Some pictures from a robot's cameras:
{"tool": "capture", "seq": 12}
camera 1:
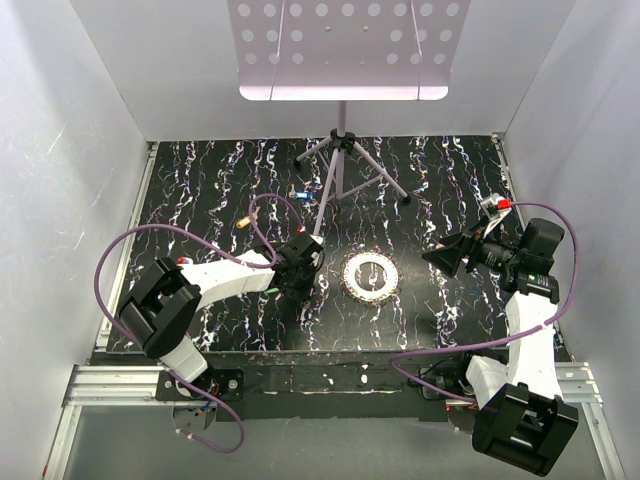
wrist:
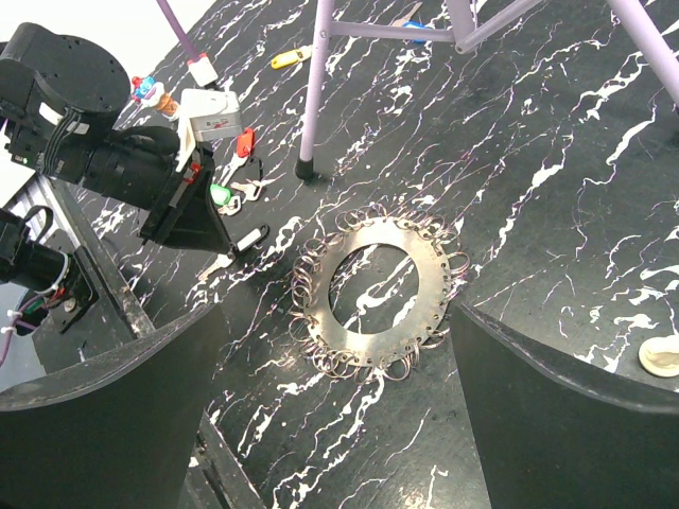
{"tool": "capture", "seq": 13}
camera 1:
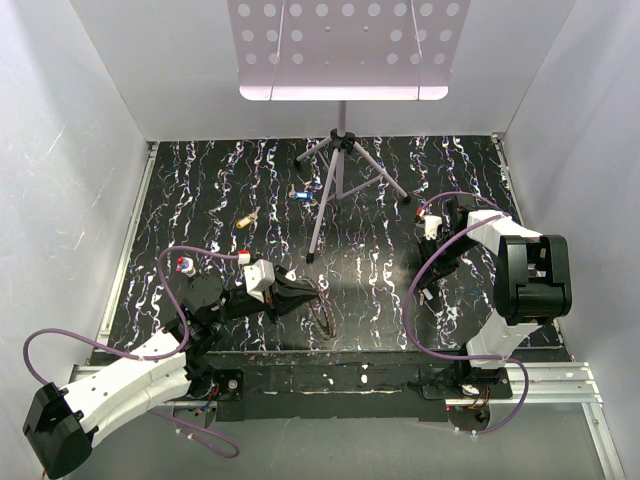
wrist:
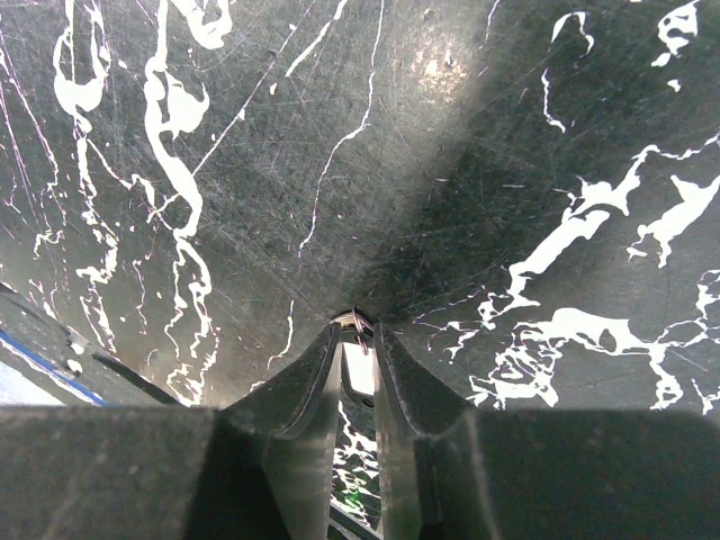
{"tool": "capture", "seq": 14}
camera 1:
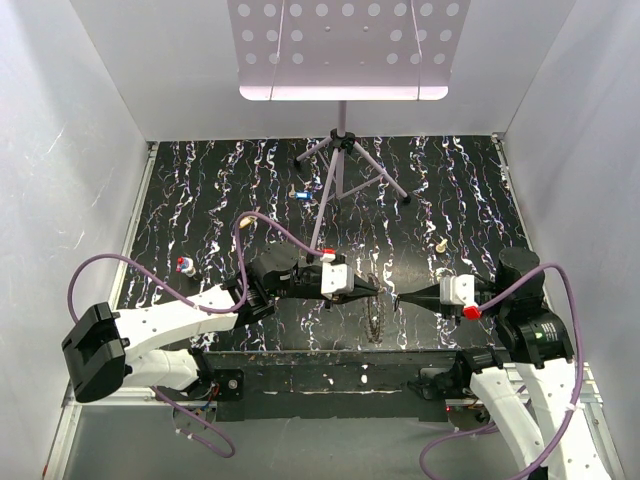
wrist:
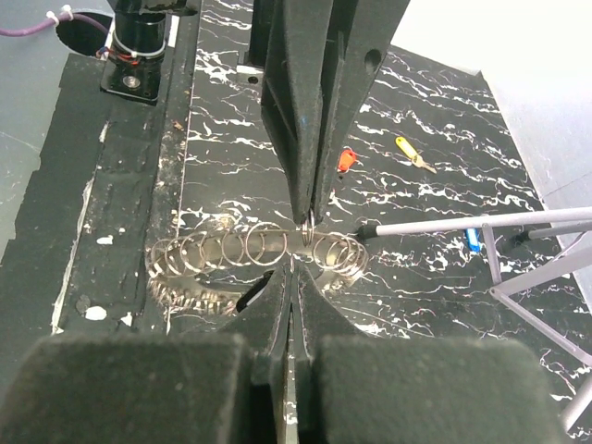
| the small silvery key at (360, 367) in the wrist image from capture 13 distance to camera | 0.17 metres. |
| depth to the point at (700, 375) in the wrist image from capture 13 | 0.12 metres. |
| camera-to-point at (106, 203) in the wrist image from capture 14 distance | 0.39 metres. |
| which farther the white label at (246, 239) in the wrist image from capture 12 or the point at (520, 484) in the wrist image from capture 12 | The white label at (246, 239) in the wrist image from capture 12. |
